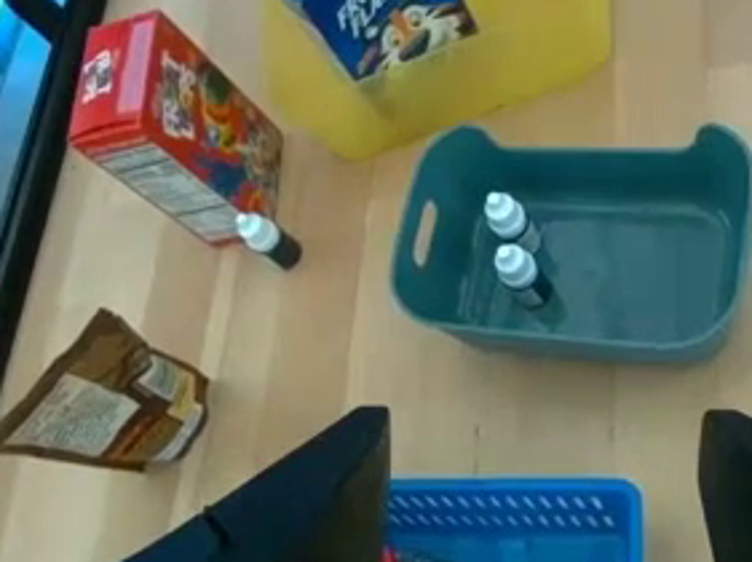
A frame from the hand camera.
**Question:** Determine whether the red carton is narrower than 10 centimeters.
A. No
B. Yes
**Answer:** B

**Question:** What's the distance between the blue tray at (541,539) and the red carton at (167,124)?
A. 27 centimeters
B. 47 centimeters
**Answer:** A

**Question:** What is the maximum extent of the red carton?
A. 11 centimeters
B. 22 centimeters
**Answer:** A

